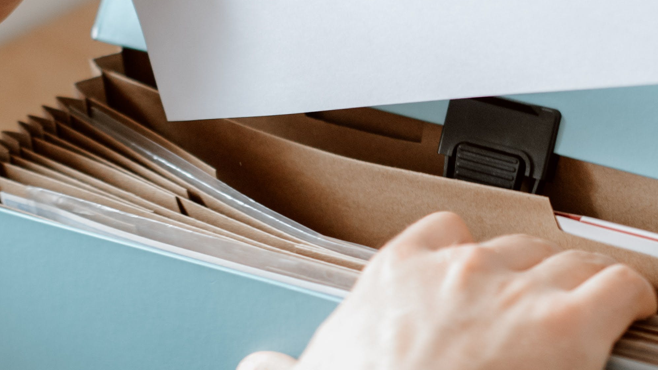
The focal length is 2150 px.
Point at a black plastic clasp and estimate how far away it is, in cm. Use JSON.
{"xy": [500, 143], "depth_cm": 77.7}
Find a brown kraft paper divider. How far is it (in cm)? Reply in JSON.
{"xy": [587, 195], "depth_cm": 77.2}
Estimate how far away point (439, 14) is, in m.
0.715
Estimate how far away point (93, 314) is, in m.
0.769
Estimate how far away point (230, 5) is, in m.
0.754
